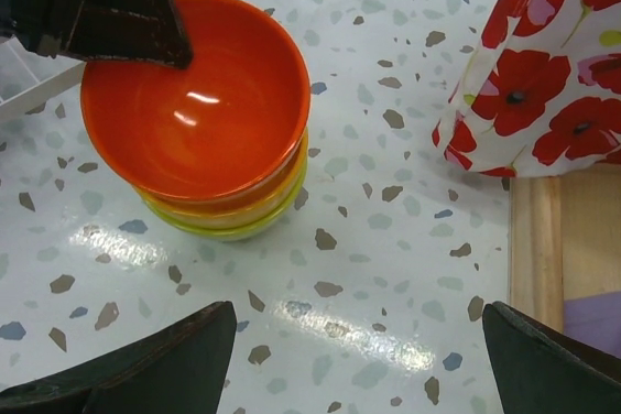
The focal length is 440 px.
Would you need to slide right to line up with the orange-red bowl at column 204, row 132? Yes or no?
=> No
Estimate the distance from the camera to the orange-red bowl at column 204, row 132. I need it in m.
=> About 0.251m
